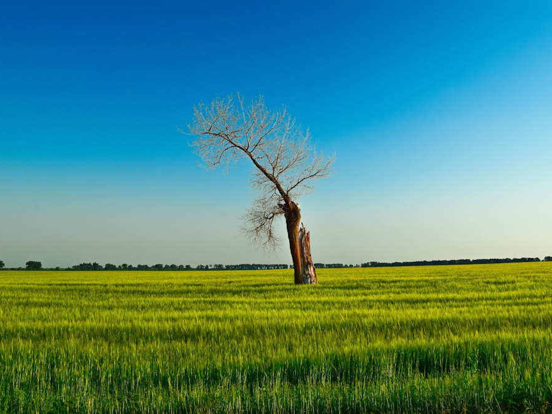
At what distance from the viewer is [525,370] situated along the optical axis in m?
4.44

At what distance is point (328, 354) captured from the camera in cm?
586

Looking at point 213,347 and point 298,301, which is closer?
point 213,347

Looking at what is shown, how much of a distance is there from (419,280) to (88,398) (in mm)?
25464

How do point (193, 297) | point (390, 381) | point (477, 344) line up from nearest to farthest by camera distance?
point (390, 381), point (477, 344), point (193, 297)

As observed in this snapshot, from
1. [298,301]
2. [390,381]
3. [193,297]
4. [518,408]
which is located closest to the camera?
[518,408]

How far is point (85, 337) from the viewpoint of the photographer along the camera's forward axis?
8.58 meters

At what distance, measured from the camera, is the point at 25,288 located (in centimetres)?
2867

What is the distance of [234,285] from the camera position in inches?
981

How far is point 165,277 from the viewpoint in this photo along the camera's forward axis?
47.2m

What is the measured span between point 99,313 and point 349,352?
8.92m

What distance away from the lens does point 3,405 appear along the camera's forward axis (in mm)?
4100

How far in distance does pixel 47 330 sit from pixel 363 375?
7.62 metres

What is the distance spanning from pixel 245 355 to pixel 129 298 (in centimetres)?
1396

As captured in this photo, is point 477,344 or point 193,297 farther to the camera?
point 193,297

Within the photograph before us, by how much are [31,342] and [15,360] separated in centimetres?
186

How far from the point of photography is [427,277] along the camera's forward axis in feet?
104

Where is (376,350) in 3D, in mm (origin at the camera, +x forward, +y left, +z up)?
(6136, -1476, -2106)

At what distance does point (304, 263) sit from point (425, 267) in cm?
5262

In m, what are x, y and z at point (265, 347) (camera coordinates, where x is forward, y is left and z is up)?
(6.71, 0.16, -2.24)

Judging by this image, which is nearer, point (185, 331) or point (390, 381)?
point (390, 381)

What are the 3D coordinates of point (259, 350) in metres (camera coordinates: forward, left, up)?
(6.58, 0.26, -2.24)

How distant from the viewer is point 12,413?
12.8 ft
